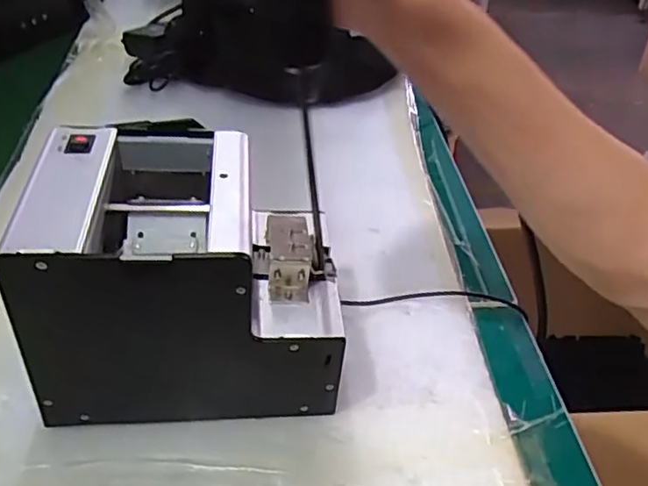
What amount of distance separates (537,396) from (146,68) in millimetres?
563

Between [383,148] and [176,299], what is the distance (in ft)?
1.182

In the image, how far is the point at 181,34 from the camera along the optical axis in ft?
2.519

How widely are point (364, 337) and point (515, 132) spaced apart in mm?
210

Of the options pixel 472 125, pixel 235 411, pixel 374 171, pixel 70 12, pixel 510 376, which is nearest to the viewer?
pixel 472 125

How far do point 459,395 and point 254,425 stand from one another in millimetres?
141

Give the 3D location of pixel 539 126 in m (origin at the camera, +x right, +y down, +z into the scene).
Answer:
(0.109, -0.059, 0.315)

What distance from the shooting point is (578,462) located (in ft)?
1.336

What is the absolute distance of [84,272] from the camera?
1.038 ft

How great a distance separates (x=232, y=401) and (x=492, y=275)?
259 millimetres

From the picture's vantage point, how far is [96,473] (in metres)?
0.374

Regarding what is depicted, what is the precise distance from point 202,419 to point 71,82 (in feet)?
1.632

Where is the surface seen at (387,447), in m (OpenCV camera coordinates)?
(0.040, 0.129, 0.395)

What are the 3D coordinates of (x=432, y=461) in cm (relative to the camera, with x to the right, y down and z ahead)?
(6.7, 13.6, 38.9)

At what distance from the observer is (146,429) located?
15.59 inches

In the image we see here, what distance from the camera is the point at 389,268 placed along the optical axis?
0.527m

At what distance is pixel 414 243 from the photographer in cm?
55.3

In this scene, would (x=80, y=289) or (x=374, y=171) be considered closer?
(x=80, y=289)

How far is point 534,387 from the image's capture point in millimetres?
450

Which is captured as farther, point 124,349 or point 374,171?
point 374,171

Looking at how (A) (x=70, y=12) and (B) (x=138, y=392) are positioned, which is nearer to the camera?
(B) (x=138, y=392)

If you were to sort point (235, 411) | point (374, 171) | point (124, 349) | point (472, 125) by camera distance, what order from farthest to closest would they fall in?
point (374, 171) > point (235, 411) > point (124, 349) > point (472, 125)

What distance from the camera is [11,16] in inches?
33.51
